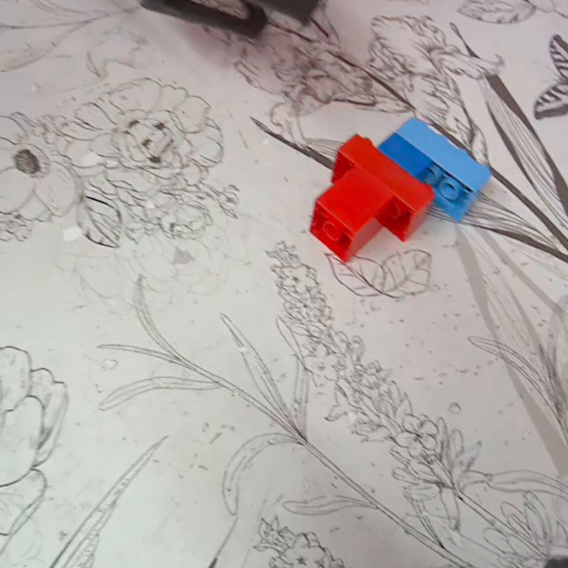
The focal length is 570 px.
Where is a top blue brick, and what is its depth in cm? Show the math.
Position in the image: (424, 152)
Opposite edges: (392, 136), (476, 197)
Size in pixels = √((476 - 392)² + (197 - 136)²) = 104 px
Actual size ≈ 6.4 cm
Distance from the camera = focal length × actual size / size in pixels = 570 × 6.4 / 104 = 35.1 cm
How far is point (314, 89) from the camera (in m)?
0.429
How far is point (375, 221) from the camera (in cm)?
37.2
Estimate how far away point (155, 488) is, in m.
0.289
